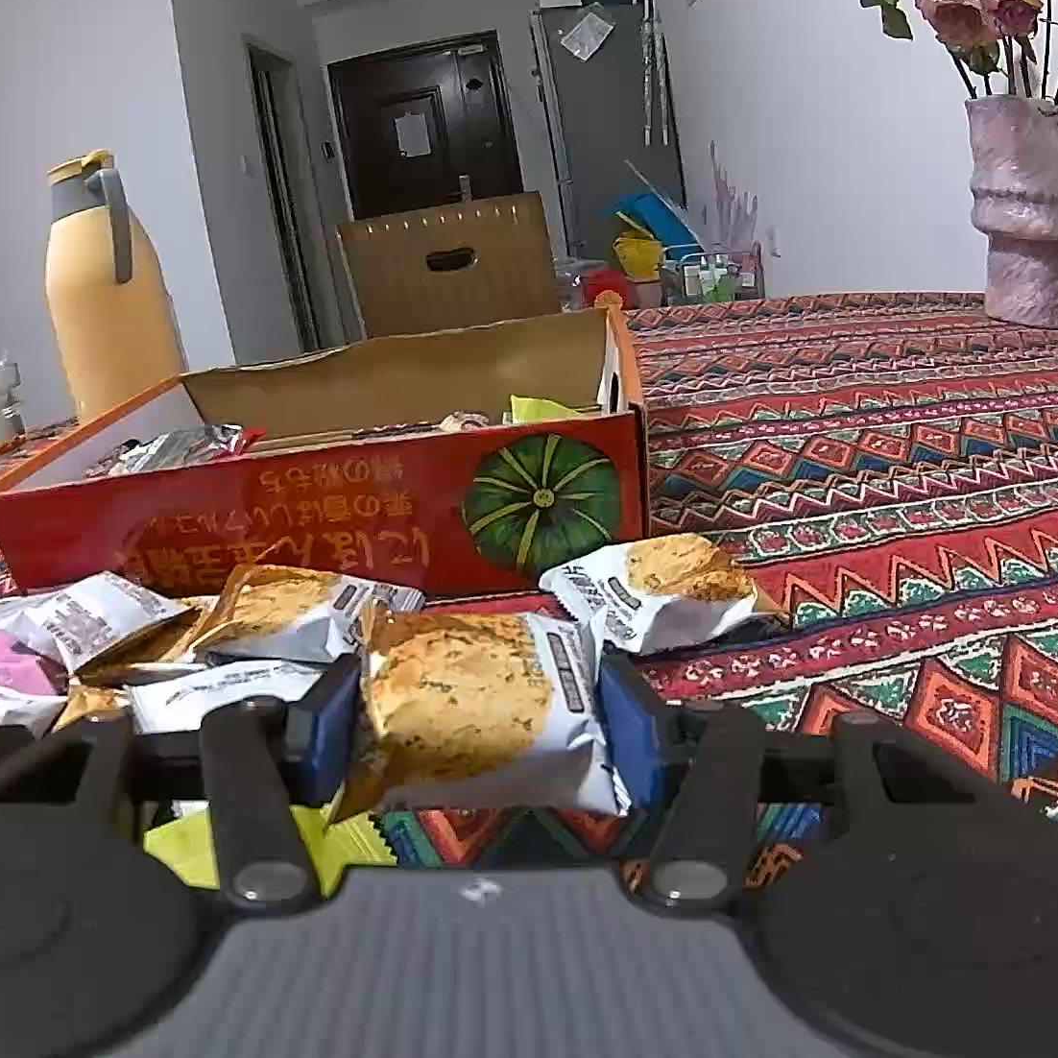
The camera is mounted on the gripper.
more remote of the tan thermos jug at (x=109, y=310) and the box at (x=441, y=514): tan thermos jug
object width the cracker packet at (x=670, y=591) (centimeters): 6.3
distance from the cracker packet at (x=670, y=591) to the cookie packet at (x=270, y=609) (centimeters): 13.7
